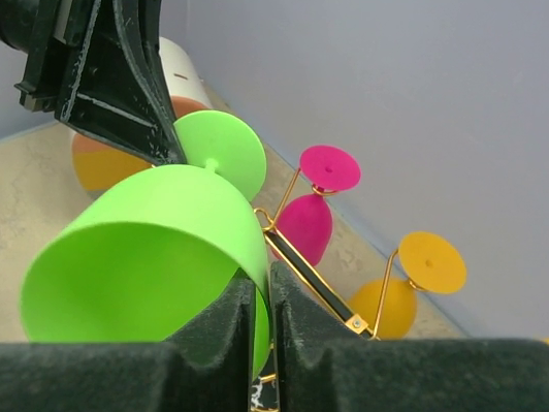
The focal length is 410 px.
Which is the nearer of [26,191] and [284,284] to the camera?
[284,284]

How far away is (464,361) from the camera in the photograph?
0.109 ft

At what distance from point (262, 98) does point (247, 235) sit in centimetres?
77.6

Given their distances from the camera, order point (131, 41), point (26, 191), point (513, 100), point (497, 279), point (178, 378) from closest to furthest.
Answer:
point (178, 378) < point (131, 41) < point (513, 100) < point (497, 279) < point (26, 191)

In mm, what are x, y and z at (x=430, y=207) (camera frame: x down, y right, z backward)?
(2, 258, -672)

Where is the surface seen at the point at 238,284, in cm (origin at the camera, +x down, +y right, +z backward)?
(2.2, -1.0, -11.5)

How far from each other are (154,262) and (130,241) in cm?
1.5

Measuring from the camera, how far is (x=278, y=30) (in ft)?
2.507

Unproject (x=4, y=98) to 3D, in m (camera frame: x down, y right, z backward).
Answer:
(-0.206, -0.520, -0.771)

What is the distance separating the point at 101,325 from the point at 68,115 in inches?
6.01

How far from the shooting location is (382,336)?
1.580 feet

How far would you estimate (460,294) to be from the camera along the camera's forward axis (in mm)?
697

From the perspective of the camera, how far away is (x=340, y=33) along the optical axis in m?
0.666

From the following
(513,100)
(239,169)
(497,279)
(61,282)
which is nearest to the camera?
(61,282)

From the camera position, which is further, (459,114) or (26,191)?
(26,191)

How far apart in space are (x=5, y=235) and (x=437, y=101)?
28.06 inches

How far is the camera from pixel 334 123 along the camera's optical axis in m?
0.756

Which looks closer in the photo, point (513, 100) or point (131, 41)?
point (131, 41)

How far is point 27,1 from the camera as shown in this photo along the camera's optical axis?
233 millimetres

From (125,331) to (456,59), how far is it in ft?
1.790

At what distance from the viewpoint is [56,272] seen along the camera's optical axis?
0.464 feet

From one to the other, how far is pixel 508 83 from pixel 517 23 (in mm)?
68

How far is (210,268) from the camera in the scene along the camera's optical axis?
0.189 metres
